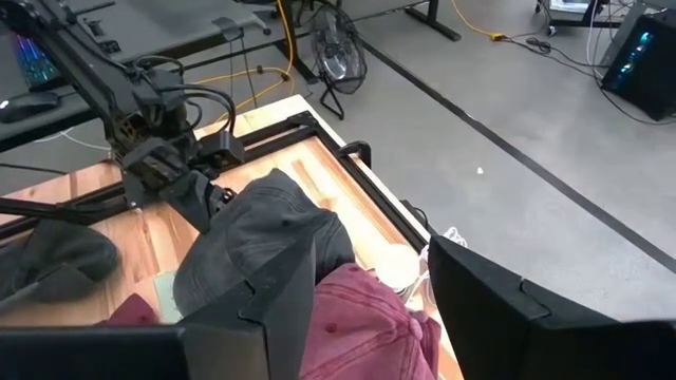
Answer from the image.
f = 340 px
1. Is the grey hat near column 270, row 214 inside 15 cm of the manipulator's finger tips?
No.
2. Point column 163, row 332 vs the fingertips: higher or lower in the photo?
In the photo, point column 163, row 332 appears lower than the fingertips.
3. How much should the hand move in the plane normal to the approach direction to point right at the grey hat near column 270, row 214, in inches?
It's 4.0 in left and 4.8 in down in the gripper's frame.
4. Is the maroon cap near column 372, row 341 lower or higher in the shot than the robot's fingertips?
In the shot, the maroon cap near column 372, row 341 appears lower than the robot's fingertips.
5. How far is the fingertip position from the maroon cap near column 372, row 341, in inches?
Around 7.5 in to the maroon cap near column 372, row 341.
